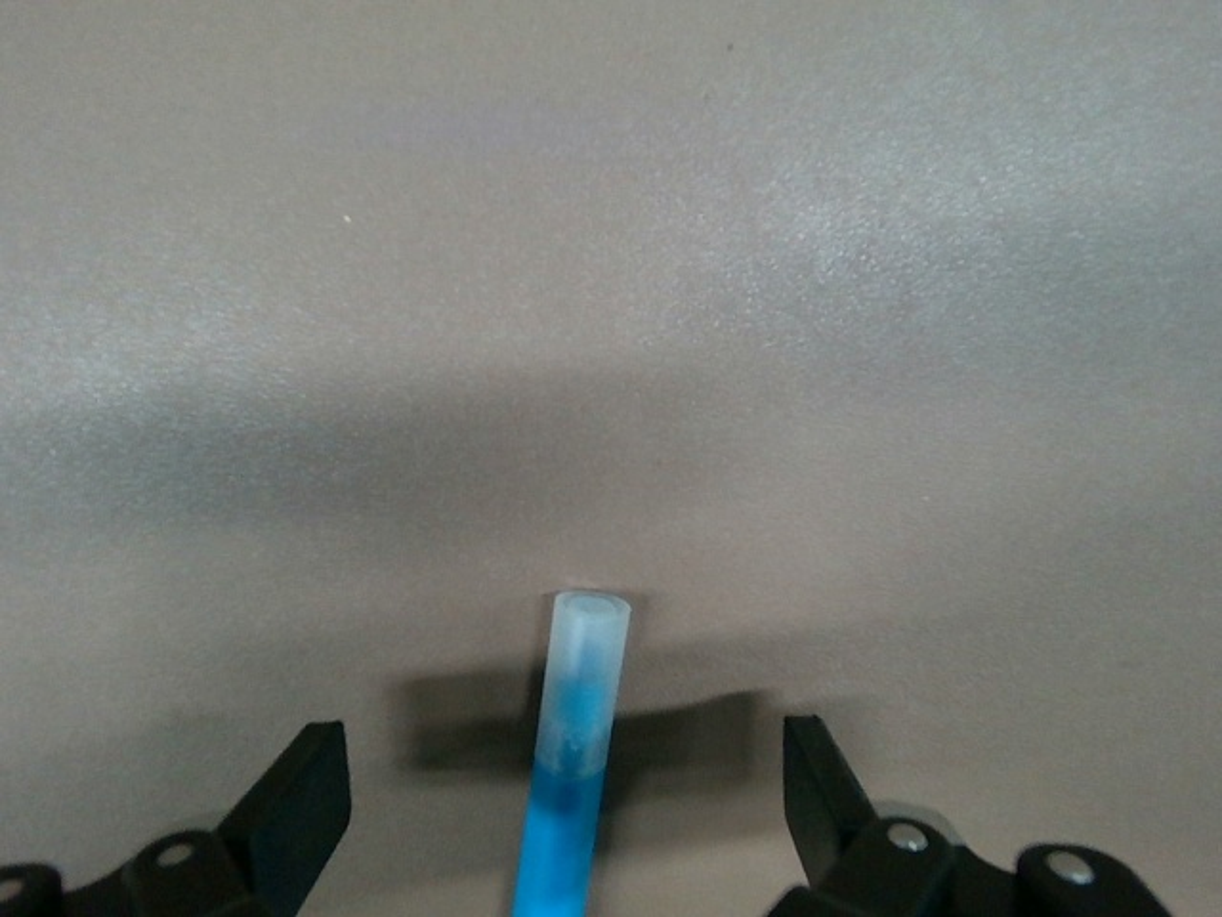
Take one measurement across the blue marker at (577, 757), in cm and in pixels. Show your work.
Physical size: about 1.5 cm
Opposite edges: (533, 751), (605, 762)
Apparent size = sqrt((605 - 533)^2 + (762 - 751)^2) = 73 px
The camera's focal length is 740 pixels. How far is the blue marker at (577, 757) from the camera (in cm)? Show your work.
Depth = focal length * physical size / apparent size = 740 * 1.5 / 73 = 15.2 cm
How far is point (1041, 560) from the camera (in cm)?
15.4
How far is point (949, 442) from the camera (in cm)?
15.0
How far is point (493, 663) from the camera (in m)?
0.156
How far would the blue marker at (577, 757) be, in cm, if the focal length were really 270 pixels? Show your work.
Depth = focal length * physical size / apparent size = 270 * 1.5 / 73 = 5.5 cm
